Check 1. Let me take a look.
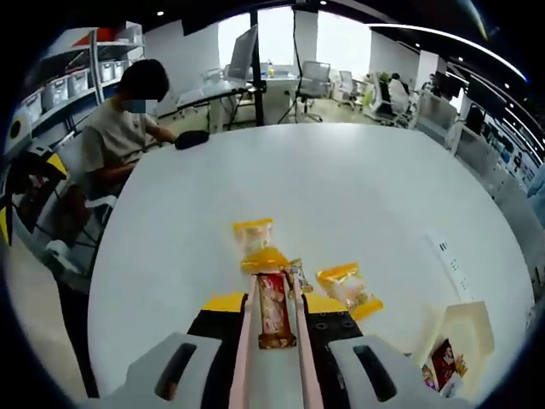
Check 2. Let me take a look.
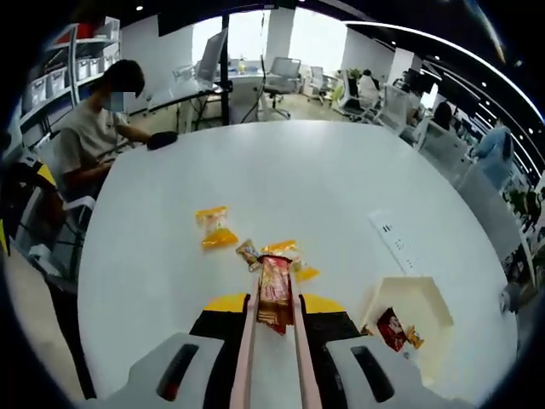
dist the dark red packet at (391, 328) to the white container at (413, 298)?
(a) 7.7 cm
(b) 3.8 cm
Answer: a
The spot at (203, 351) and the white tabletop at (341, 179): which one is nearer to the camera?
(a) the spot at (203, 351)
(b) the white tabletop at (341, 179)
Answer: a
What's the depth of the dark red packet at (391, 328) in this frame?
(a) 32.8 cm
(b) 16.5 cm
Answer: b
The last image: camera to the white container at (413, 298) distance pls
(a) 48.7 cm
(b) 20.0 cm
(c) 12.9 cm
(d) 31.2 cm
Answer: b
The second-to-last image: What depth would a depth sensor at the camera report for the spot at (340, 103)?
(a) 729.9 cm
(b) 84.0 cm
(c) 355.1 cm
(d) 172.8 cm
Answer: c
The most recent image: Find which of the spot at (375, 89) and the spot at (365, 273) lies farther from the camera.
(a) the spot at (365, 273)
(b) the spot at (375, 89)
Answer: b
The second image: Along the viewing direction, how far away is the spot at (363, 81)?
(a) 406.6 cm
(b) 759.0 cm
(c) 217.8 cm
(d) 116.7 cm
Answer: c
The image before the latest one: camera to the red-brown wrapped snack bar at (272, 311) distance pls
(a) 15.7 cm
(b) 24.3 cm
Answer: a
